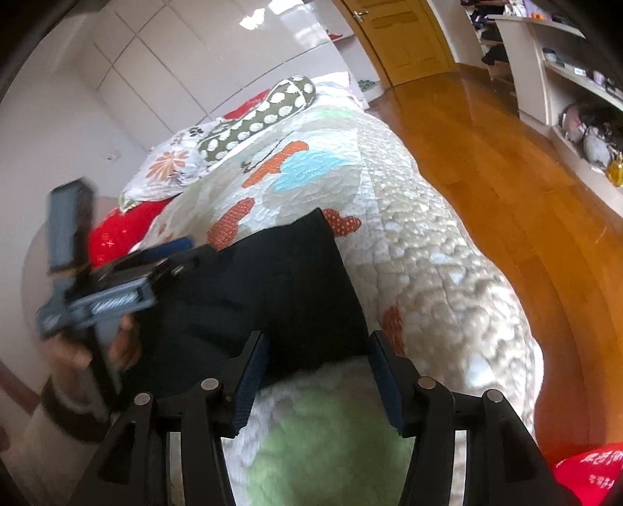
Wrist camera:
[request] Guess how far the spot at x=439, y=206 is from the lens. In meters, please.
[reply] That's 0.202 meters.
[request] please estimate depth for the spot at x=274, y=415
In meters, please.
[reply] Around 0.112 meters.
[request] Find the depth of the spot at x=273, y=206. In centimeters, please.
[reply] I'd estimate 25.4 centimeters.
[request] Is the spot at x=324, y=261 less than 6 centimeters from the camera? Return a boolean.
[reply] false
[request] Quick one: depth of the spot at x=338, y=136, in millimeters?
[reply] Somewhere near 310 millimeters.
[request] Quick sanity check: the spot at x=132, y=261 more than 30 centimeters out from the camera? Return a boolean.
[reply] false
